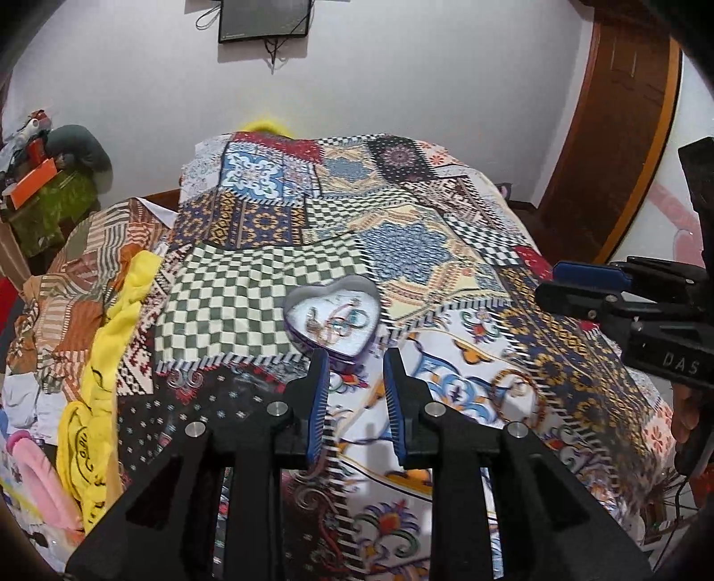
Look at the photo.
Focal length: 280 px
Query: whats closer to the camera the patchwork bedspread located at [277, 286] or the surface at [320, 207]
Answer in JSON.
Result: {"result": "patchwork bedspread located at [277, 286]"}
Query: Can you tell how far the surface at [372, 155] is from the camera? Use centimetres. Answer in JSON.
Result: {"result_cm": 71.5}
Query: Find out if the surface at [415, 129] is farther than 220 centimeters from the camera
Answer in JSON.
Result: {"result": false}
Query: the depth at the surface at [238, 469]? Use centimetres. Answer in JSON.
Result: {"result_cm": 5.3}
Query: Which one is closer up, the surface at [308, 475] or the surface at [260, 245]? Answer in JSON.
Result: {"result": "surface at [308, 475]"}
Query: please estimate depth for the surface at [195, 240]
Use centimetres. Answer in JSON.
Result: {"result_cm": 38.0}
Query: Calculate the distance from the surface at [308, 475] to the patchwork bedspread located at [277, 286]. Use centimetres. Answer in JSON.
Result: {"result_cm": 21.1}
